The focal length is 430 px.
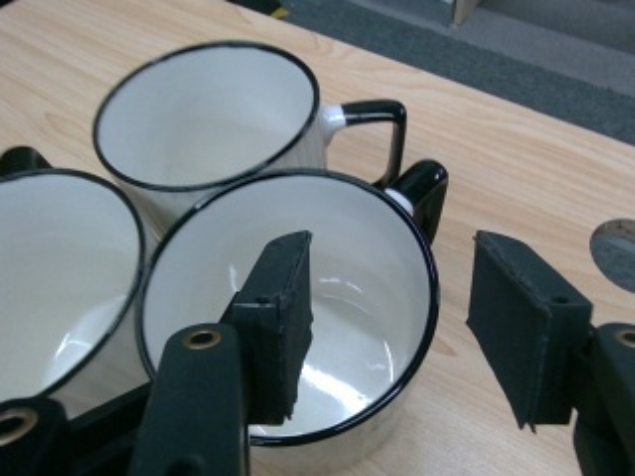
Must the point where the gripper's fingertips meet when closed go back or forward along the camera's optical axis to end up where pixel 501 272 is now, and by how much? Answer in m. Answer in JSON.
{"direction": "back", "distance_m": 0.030}

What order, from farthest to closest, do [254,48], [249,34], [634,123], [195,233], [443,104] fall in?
[634,123] → [249,34] → [443,104] → [254,48] → [195,233]

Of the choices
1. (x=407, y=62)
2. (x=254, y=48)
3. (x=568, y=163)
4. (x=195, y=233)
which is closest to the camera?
(x=195, y=233)

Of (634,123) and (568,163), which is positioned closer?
(568,163)

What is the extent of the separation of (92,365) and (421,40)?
56.18 inches

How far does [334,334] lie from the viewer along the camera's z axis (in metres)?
0.210

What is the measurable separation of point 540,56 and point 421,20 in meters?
0.397

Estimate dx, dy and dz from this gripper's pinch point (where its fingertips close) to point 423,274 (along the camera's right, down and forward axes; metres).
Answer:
(0.013, 0.004, 0.015)

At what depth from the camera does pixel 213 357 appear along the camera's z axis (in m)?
0.065

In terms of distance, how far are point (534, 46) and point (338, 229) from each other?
1.419 meters

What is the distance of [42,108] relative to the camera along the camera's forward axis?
33.4 cm

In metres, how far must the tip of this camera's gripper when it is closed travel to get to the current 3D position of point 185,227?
0.069

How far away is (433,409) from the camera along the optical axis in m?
0.191

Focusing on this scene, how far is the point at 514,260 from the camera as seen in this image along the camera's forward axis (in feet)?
0.270

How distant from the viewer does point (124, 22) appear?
0.390 metres

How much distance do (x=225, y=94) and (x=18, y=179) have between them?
89mm

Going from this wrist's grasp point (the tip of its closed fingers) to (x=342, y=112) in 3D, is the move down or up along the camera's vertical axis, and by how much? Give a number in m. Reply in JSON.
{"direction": "up", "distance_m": 0.060}

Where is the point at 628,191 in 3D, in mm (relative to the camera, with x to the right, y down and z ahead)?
(189, -28, 245)

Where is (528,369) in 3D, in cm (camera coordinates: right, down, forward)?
(3.6, 2.3, 7.1)

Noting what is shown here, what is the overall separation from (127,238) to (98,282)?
0.051m

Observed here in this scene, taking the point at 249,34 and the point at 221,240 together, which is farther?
the point at 249,34

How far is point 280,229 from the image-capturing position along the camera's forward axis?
161mm

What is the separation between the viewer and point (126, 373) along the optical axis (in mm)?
134

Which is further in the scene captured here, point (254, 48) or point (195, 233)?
point (254, 48)

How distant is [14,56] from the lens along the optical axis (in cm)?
37.4

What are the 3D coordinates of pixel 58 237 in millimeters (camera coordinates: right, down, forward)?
(-99, 0, 175)

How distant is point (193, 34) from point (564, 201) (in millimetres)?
320
